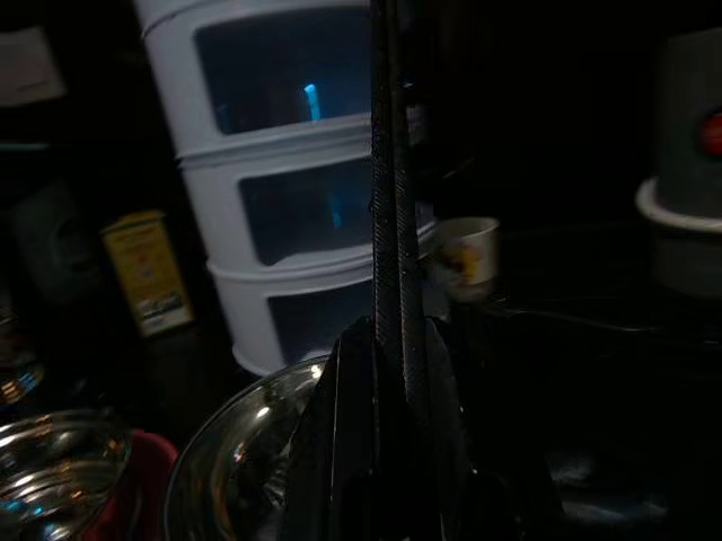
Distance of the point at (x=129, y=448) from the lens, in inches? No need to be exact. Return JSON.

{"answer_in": 12}

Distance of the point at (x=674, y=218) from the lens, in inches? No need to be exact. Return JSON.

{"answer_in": 17}

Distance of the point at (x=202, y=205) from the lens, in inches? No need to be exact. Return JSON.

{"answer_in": 16}

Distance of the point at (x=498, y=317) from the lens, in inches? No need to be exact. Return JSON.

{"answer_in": 19}

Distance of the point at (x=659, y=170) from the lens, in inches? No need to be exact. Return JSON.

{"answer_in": 17}

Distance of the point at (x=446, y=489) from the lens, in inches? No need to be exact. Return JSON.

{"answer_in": 3}

